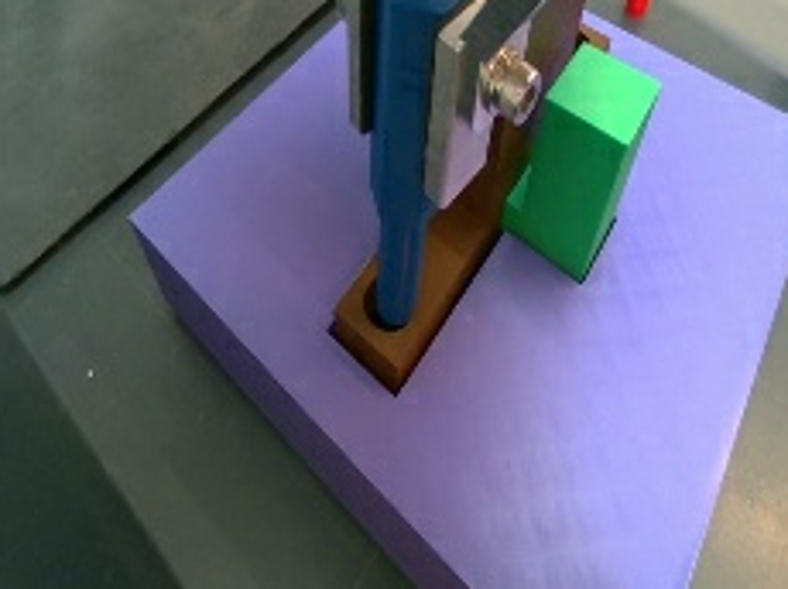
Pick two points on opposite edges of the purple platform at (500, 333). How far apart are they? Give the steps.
True span ≈ 24.4 cm
Edges: (135, 216), (742, 411)
Apparent span = √((742 − 135)² + (411 − 216)²) = 638 px
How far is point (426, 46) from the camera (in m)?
0.119
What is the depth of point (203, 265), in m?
0.221
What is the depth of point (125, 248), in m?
0.296
